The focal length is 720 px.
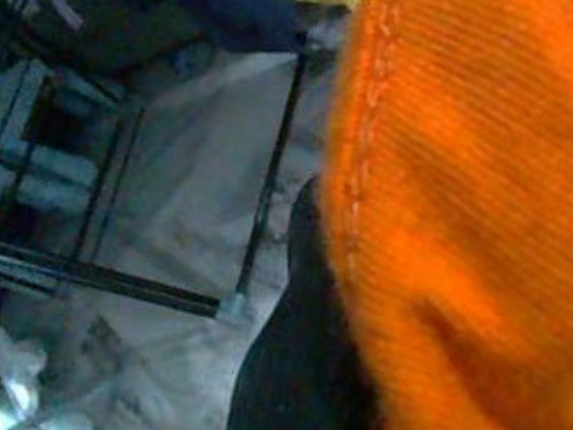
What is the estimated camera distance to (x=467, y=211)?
54 mm

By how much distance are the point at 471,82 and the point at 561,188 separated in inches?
0.41

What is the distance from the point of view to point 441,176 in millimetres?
54

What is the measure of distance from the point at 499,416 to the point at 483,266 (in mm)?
12

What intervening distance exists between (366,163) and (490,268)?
1.3 centimetres

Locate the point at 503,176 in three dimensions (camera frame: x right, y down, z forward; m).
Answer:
(0.016, -0.003, 0.053)

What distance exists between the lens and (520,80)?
0.052 metres

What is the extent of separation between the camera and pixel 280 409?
0.064 metres

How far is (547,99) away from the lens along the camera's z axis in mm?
51

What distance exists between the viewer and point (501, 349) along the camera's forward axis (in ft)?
0.178

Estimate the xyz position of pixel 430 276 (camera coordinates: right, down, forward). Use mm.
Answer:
(11, 5, 55)

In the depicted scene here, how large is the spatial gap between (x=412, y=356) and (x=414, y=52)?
0.079ft

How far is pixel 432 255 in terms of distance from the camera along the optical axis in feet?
0.182

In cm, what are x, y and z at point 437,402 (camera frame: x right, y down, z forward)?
(1.2, 1.5, 5.6)

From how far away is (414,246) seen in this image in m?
0.056

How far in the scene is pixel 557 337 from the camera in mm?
54
